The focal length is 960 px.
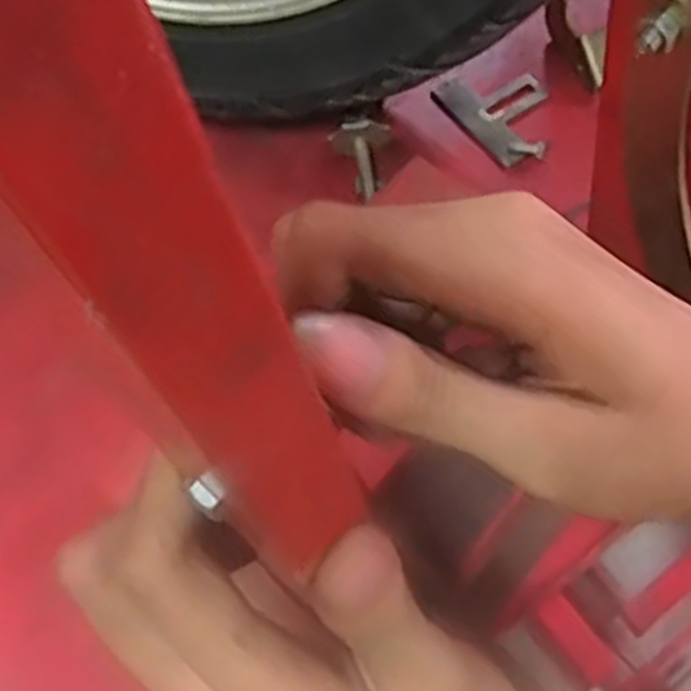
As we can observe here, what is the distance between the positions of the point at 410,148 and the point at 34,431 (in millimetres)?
236

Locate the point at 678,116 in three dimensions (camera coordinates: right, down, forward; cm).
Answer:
(9.0, -6.2, 24.8)

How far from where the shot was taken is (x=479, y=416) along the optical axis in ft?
0.639

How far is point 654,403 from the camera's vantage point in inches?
7.79

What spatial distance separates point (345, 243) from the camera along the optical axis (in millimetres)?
190

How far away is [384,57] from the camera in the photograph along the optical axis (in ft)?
1.487

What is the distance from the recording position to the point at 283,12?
0.455 meters

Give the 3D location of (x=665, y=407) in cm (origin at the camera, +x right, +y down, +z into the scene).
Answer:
(6.8, 1.3, 19.9)

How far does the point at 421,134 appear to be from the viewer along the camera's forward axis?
52.1 centimetres

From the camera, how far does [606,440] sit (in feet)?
0.646

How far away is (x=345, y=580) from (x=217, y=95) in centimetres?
34.9

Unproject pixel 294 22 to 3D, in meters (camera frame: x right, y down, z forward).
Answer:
(-0.023, -0.156, 0.458)

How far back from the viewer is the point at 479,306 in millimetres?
193

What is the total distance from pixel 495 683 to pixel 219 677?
7.2 cm

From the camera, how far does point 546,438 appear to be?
0.642 ft
